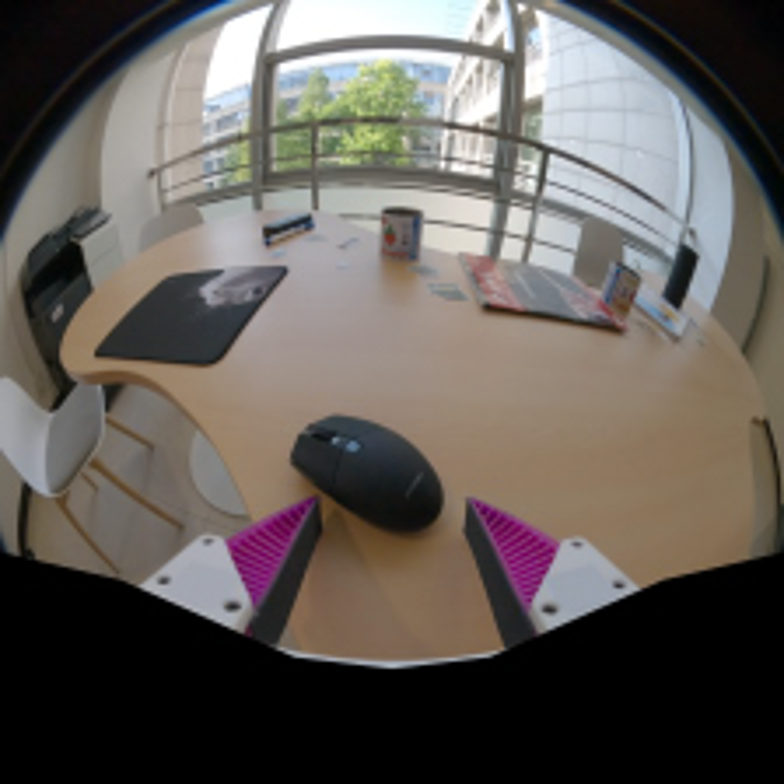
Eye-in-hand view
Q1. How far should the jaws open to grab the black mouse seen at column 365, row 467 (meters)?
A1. about 0.057 m

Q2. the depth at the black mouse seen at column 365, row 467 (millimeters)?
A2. about 184 mm

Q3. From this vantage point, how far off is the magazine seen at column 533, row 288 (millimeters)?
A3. about 447 mm

